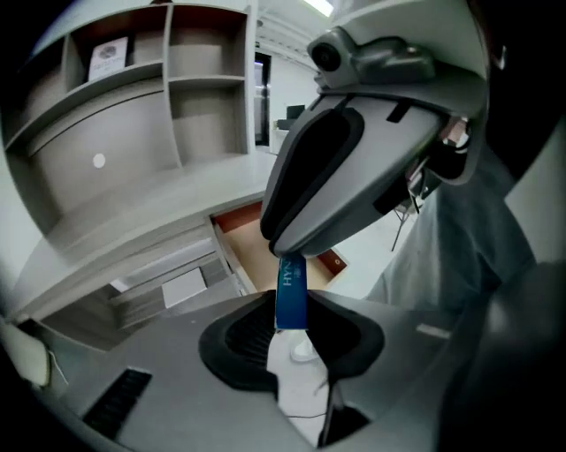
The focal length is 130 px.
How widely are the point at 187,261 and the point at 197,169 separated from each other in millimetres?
435

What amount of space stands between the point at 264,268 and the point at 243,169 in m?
0.25

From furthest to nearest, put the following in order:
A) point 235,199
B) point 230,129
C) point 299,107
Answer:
point 299,107
point 230,129
point 235,199

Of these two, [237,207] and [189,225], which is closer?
[189,225]

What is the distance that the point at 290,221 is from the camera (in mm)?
82

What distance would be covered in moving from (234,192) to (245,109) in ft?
1.36

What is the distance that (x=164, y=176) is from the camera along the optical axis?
0.29 m

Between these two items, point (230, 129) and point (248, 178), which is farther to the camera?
point (230, 129)

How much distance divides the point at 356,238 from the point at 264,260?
4.600ft

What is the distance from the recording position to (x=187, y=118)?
0.35 metres

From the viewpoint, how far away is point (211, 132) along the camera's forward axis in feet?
1.43

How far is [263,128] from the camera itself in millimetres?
3199

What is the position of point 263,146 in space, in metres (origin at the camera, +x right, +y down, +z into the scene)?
(-0.625, -2.233, 3.447)

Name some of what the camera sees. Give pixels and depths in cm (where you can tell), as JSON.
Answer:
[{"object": "blue packet", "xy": [290, 293]}, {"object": "open drawer", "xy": [251, 260], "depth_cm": 28.4}]

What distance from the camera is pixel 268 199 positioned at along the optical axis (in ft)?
0.35

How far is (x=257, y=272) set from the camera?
0.27 metres

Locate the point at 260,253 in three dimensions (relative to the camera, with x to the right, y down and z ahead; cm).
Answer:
(-5.7, 6.6, 30.1)

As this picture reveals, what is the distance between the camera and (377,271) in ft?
3.59
